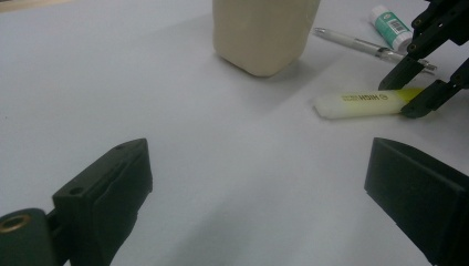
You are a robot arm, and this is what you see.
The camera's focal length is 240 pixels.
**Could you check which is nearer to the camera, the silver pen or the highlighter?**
The highlighter.

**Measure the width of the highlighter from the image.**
2.3 cm.

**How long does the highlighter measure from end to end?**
8.8 cm.

